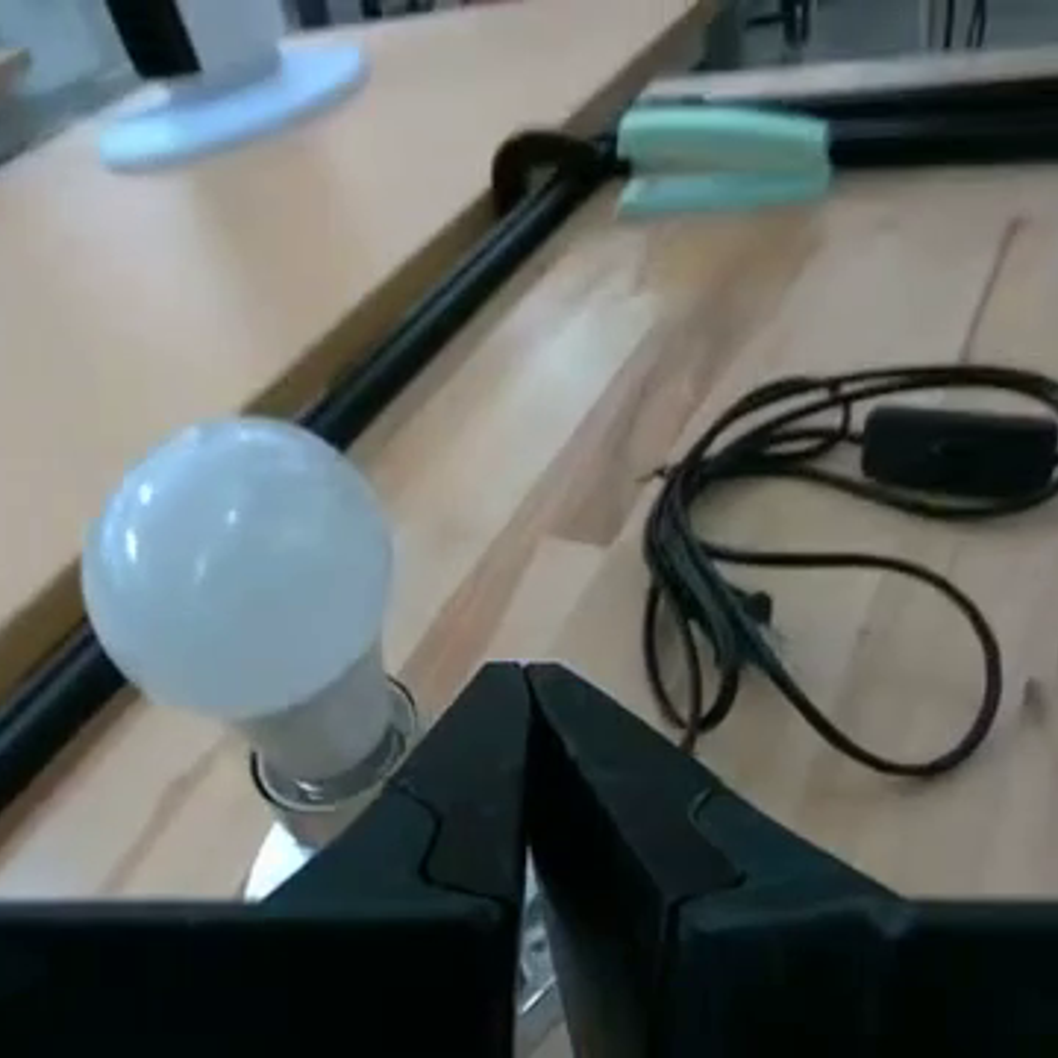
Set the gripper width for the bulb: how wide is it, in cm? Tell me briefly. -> The breadth of the bulb is about 6.1 centimetres.
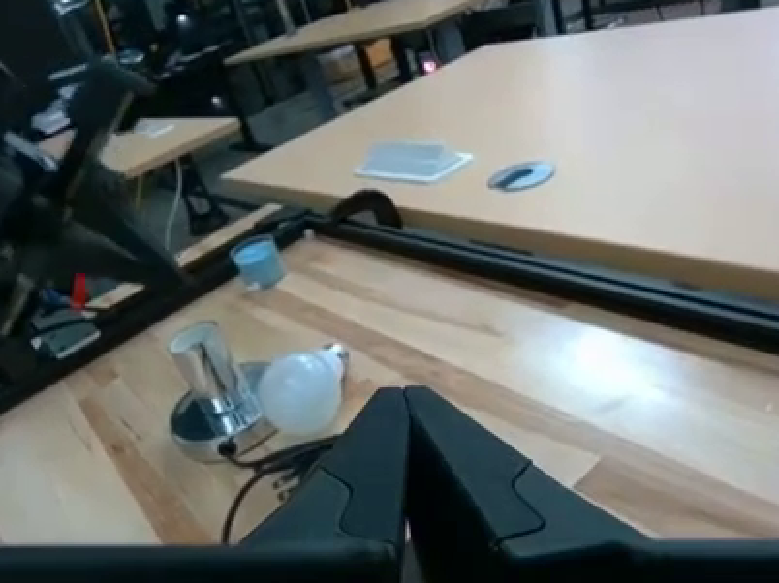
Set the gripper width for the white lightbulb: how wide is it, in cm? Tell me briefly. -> The breadth of the white lightbulb is about 5.8 centimetres.
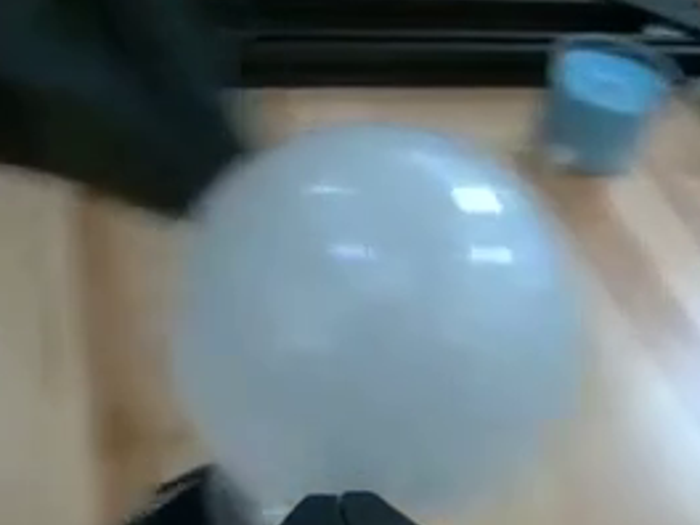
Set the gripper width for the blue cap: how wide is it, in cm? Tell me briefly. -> The breadth of the blue cap is about 4.6 centimetres.
